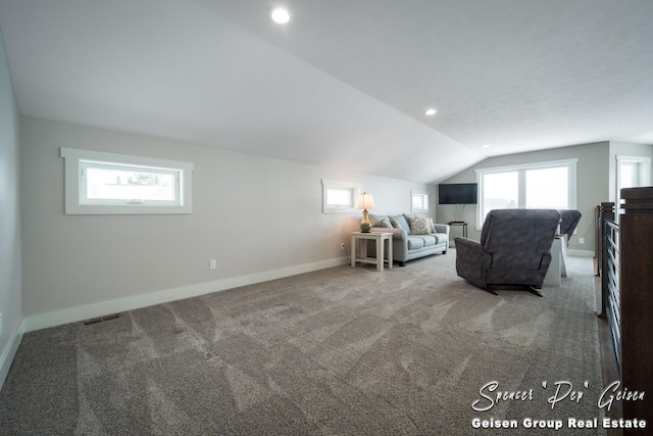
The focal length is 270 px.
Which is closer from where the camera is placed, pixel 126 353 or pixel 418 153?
pixel 126 353

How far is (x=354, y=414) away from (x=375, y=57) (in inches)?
110

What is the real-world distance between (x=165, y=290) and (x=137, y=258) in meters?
0.48

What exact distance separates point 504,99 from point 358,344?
366 cm

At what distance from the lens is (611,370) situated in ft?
5.49

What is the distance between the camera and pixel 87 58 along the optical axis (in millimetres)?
2092

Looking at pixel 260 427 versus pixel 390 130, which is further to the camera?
pixel 390 130

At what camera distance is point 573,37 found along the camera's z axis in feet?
7.59

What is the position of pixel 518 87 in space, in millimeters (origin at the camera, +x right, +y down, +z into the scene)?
(2310, -1569, 3260)

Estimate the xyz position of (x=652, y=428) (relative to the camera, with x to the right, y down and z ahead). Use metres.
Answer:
(0.98, 0.63, 0.82)

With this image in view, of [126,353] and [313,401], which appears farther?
[126,353]

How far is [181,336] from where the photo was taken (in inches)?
88.9

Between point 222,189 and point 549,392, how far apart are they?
144 inches

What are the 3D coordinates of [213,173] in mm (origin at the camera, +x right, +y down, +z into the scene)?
(-1484, -591, 3572)

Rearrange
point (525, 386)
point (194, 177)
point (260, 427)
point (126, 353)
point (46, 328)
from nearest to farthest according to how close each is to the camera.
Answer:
point (260, 427), point (525, 386), point (126, 353), point (46, 328), point (194, 177)

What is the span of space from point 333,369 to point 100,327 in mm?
2205

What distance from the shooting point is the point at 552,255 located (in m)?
3.58

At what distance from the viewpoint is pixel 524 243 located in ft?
10.5

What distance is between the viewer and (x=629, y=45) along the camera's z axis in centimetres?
245

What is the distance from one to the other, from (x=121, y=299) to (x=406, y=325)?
2899mm

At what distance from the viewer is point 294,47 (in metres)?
2.42

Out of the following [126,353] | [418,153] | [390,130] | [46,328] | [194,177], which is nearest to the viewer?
[126,353]

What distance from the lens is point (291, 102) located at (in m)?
3.19
